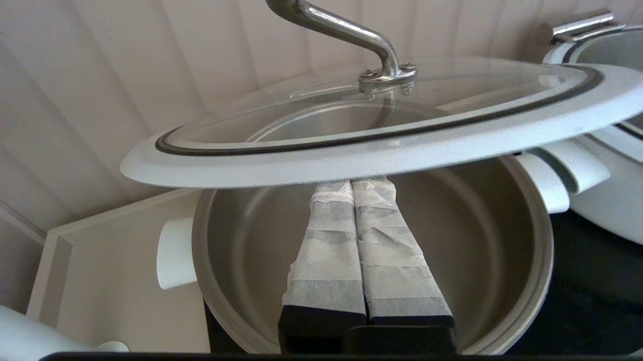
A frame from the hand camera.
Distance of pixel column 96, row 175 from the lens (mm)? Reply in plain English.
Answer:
427 mm, roughly.
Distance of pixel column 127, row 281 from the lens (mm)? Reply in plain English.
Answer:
416 mm, roughly.
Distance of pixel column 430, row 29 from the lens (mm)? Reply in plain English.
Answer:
443 mm, roughly.
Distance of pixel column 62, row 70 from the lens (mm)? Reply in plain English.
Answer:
334 mm, roughly.
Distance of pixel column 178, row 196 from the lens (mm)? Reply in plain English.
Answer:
454 mm, roughly.
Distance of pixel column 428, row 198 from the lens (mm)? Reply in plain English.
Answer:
404 mm, roughly.
